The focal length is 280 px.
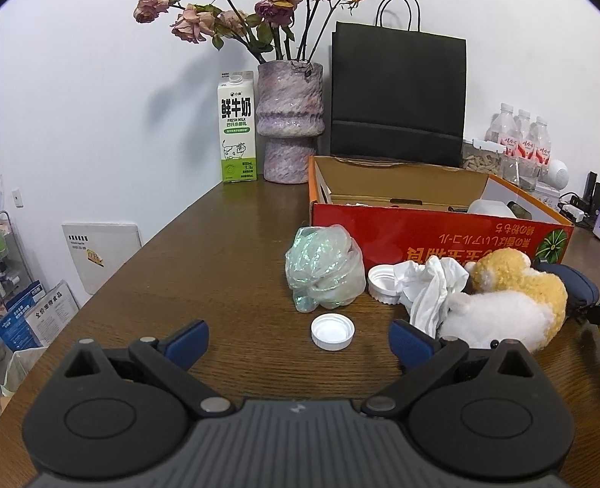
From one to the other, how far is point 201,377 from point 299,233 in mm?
130

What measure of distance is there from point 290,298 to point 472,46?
68.8 cm

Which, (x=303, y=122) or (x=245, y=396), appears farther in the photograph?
(x=303, y=122)

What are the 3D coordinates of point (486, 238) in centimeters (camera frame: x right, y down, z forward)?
(18.4, -0.7, 23.6)

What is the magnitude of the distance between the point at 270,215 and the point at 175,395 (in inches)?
14.02

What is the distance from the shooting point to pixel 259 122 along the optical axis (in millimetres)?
511

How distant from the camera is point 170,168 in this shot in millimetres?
688

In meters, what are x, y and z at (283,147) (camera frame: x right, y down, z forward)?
(-0.032, -0.185, 0.523)

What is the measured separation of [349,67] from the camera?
44.1 centimetres

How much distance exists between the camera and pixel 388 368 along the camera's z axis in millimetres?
170

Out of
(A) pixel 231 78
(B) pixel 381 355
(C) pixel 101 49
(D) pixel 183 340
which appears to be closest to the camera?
(D) pixel 183 340

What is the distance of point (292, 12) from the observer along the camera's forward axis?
1.130 ft

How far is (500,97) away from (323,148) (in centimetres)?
47.2

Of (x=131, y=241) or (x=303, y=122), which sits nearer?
(x=303, y=122)

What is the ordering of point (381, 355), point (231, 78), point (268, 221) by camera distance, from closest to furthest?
point (381, 355) → point (268, 221) → point (231, 78)

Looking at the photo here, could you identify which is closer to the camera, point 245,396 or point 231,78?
point 245,396

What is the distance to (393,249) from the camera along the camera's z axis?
0.248 metres

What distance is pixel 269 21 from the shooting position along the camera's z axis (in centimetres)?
35.2

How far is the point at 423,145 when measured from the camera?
0.483 m

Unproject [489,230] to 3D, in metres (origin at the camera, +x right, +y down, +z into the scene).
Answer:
(0.185, -0.014, 0.232)

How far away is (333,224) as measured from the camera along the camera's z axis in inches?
9.36

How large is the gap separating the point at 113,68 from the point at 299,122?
0.608m

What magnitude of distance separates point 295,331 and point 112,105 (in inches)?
32.40
